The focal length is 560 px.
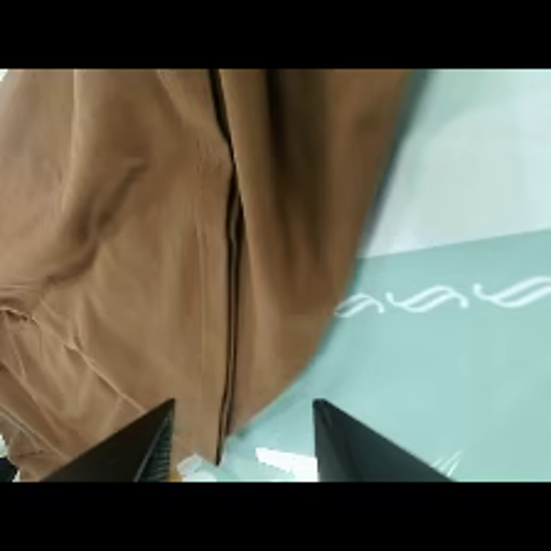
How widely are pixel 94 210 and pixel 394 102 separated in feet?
0.675

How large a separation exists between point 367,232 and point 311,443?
0.398ft

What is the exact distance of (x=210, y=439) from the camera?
13.79 inches

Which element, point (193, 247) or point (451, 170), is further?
point (193, 247)

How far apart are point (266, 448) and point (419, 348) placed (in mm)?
126

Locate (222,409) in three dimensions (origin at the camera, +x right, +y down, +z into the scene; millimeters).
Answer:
(-10, 60, 327)

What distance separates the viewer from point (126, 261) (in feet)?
1.157

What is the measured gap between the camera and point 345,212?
22.4cm

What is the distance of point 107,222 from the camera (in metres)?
0.347

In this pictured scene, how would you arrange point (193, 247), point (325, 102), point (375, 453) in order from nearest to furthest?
point (375, 453), point (325, 102), point (193, 247)

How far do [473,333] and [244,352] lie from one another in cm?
12.2

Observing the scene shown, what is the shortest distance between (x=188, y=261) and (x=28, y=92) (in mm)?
170

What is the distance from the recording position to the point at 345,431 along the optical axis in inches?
6.48

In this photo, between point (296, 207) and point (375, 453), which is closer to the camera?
point (375, 453)

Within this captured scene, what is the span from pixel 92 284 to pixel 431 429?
0.803ft

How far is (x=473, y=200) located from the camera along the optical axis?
192mm

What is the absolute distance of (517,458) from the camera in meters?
0.213

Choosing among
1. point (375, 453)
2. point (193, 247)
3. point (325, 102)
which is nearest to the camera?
point (375, 453)

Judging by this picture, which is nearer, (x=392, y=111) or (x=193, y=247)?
(x=392, y=111)

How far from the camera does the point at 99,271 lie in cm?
37.6

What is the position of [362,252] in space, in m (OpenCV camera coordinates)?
(0.051, -0.022, 0.231)

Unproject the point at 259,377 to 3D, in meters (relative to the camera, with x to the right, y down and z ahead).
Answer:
(0.011, 0.037, 0.293)

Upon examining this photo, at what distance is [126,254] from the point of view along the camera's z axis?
35.0 centimetres
